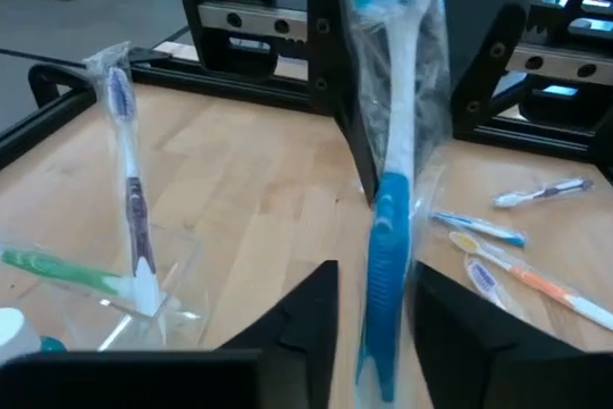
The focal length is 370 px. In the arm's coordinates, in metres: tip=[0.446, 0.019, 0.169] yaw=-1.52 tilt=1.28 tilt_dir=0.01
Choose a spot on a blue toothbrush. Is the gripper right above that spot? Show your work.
Blue toothbrush: pixel (381, 273)
Where the gripper would land: (369, 272)
Gap right in the picture ≈ 0.000 m
Gap up in the picture ≈ -0.012 m
Picture right, in the arm's axes = (cos(yaw), sin(yaw)) = (cos(-1.52), sin(-1.52)) = (0.051, -0.999)
Picture up, in the arm's axes = (-sin(yaw), cos(yaw)) = (0.999, 0.051)
Move = gap right × picture right + gap up × picture up = 0.000 × (0.051, -0.999) + (-0.012) × (0.999, 0.051) = (-0.012, -0.001) m
New position = tip + move = (0.446, 0.019) + (-0.012, -0.001) = (0.434, 0.018) m
Length of the move = √((-0.012)² + (-0.001)²) = 0.012 m
Lined up (within 0.02 m)? 0.012 < 0.02, so yes
